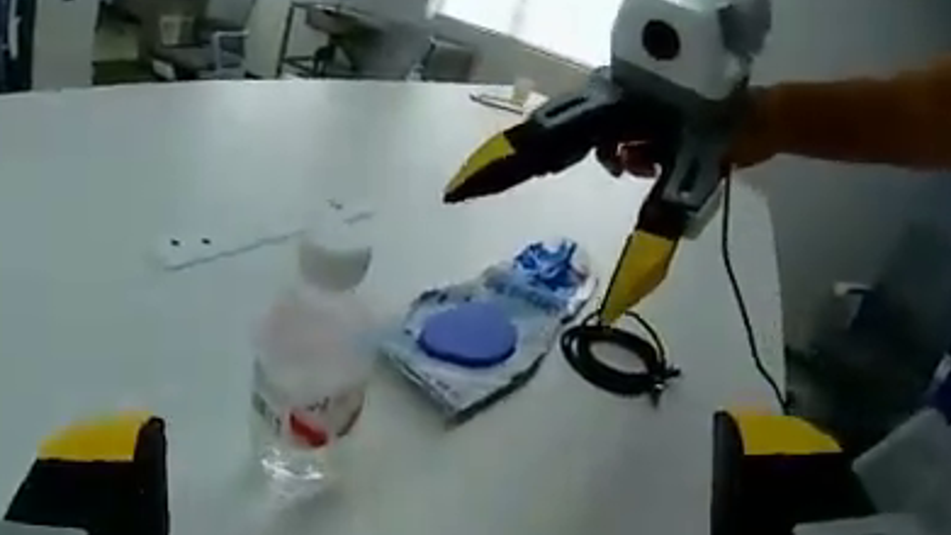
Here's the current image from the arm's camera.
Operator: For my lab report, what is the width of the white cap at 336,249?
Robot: Something like 3 centimetres.
